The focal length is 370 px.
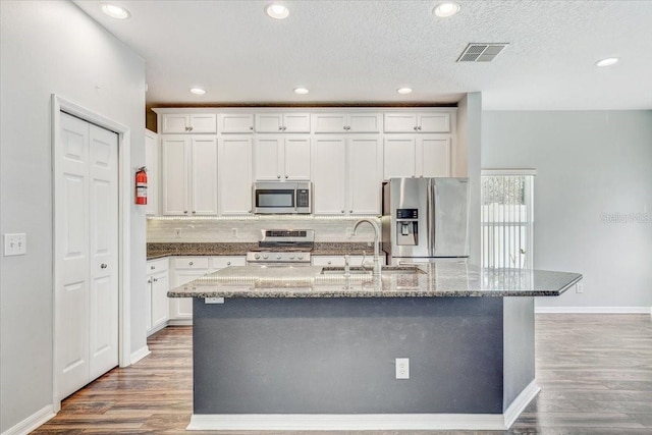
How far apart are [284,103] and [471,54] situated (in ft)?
7.60

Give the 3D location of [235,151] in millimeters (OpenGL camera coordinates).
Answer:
(-1142, 839, -4699)

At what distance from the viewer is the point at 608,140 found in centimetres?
506

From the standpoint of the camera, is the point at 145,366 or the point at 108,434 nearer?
the point at 108,434

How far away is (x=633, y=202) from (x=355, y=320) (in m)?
5.01

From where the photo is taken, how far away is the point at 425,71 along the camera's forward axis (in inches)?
146

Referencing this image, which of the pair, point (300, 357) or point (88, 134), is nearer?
point (300, 357)

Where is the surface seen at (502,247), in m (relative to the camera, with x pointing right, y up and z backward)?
(2.41, -0.40, -5.06)

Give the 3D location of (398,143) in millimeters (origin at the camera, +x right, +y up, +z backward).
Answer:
(917, 937, -4672)

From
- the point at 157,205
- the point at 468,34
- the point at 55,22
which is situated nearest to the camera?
the point at 55,22

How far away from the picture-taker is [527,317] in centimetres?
256

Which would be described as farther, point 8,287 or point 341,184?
point 341,184

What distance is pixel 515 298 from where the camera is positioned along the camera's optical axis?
235 cm

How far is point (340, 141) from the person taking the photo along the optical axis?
185 inches

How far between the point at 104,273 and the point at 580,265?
566cm

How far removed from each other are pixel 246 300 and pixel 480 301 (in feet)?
4.49

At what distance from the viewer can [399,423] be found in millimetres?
2170

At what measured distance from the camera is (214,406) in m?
2.18

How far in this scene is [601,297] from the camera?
5047 mm

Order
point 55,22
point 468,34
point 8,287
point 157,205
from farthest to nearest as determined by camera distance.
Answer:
point 157,205 → point 468,34 → point 55,22 → point 8,287

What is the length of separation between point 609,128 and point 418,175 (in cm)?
281

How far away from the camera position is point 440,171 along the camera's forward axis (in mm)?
4680

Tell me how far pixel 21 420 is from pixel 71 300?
756mm
